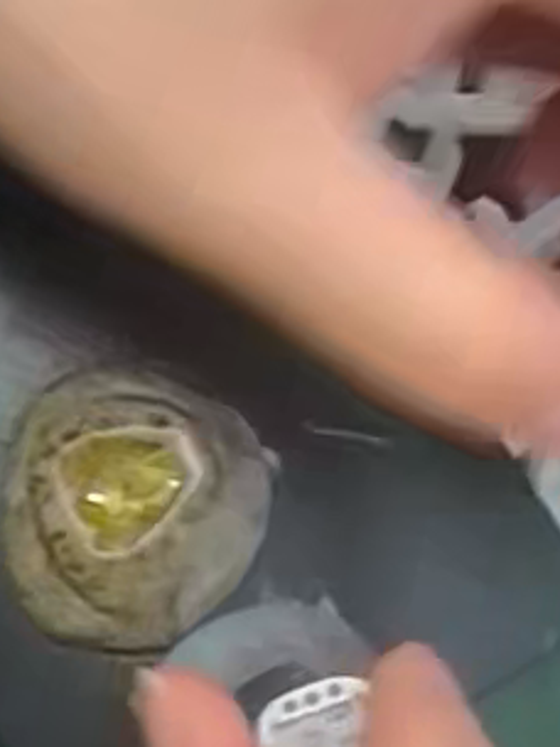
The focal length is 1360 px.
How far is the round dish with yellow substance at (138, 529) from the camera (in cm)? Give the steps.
Endpoints: (138, 367), (138, 655)
True span ≈ 4.4 cm
Span in the image = 655 - 367 = 288 px
Distance = focal length · true span / span in the image = 1360 · 4.4 / 288 = 20.8 cm
